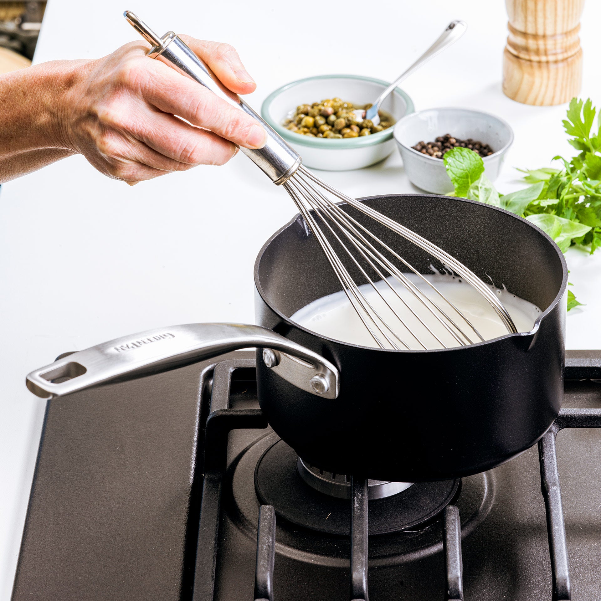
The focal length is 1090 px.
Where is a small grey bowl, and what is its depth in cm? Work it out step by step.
Position in the image: (457, 127)
Edge pixels: (400, 151), (512, 132)
Span in pixels = sqrt((512 - 400)**2 + (151 - 132)**2) = 114 px
Physical span ~ 9.2 cm
Depth = focal length * physical span / span in pixels = 1090 * 9.2 / 114 = 88.0 cm
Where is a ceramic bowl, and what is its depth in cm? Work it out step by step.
Position in the image: (336, 147)
Edge pixels: (261, 111), (412, 111)
Span in pixels = 412 - 261 = 151 px
Physical span ~ 13.1 cm
Depth = focal length * physical span / span in pixels = 1090 * 13.1 / 151 = 94.6 cm
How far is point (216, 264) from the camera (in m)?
0.790
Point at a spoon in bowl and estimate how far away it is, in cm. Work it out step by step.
Position in the image: (428, 54)
Edge pixels: (361, 120), (463, 21)
Span in pixels = sqrt((463 - 361)**2 + (120 - 21)**2) = 142 px
Physical span ~ 12.2 cm
Depth = focal length * physical span / span in pixels = 1090 * 12.2 / 142 = 93.6 cm
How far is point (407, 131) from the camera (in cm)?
88.8
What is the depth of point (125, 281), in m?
0.774
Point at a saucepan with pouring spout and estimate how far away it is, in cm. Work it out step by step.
Position in the image: (377, 382)
Edge pixels: (27, 378), (561, 342)
Span in pixels = sqrt((561 - 27)**2 + (378 - 342)**2) = 535 px
Physical span ~ 25.9 cm
Depth = focal length * physical span / span in pixels = 1090 * 25.9 / 535 = 52.8 cm
